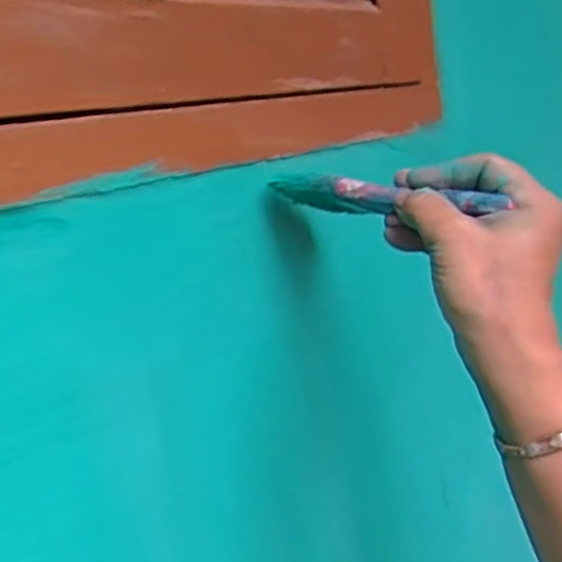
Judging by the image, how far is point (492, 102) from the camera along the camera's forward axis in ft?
4.93

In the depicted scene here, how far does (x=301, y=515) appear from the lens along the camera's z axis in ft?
1.78

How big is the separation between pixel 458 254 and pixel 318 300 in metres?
0.21

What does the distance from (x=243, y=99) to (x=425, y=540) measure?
430mm

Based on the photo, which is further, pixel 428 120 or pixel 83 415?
pixel 428 120

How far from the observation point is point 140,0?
16.83 inches

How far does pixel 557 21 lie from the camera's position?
53.40 inches

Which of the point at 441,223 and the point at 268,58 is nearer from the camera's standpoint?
the point at 441,223

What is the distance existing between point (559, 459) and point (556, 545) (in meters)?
0.04

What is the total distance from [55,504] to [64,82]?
8.57 inches

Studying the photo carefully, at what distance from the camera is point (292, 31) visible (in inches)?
20.96

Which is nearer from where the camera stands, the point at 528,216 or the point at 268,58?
the point at 528,216

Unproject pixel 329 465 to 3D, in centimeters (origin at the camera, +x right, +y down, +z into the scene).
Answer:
(3.6, 13.7, 55.8)

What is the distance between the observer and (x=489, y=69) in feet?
4.95

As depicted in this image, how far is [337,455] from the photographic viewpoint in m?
0.56

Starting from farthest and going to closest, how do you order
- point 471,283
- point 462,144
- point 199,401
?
point 462,144 → point 199,401 → point 471,283

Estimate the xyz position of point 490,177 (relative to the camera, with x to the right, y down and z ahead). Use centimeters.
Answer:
(11.1, -5.5, 38.9)

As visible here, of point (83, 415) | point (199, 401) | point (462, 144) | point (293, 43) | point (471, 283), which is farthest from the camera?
point (462, 144)

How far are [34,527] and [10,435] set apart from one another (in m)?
0.05

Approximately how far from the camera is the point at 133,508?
43.2 centimetres

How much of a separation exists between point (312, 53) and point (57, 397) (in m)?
0.31

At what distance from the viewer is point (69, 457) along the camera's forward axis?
1.316ft

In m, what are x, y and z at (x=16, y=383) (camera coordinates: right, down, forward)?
(-0.130, 0.051, 0.378)
